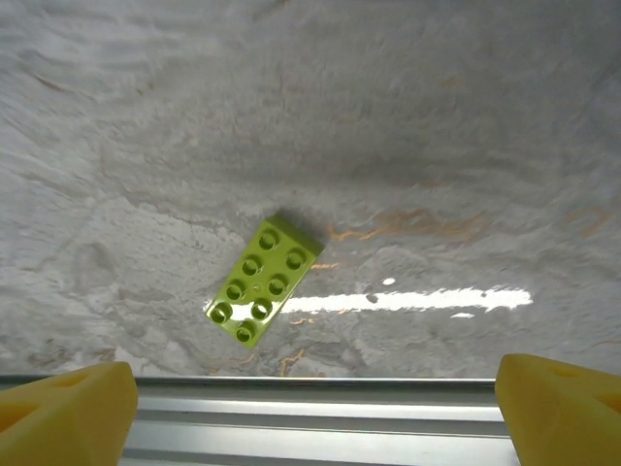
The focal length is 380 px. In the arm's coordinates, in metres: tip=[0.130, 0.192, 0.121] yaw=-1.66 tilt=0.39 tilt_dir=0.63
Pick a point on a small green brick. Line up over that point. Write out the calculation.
Small green brick: at (278, 256)
Where the gripper would land: (368, 270)
Error right in the picture ~ -0.040 m
Error up in the picture ~ 0.010 m
Picture right, in the arm's axes = (cos(yaw), sin(yaw)) = (cos(-1.66), sin(-1.66)) = (-0.089, -0.996)
Picture up, in the arm's axes = (-sin(yaw), cos(yaw)) = (0.996, -0.089)
Move = error right * picture right + error up * picture up = -0.040 * (-0.089, -0.996) + 0.010 * (0.996, -0.089) = (0.014, 0.039) m
Goal = tip + move = (0.130, 0.192) + (0.014, 0.039) = (0.144, 0.231) m
Distance to move = sqrt(0.014**2 + 0.039**2) = 0.041 m
Lined up to begin with (within 0.02 m)? 0.041 >= 0.02, so no
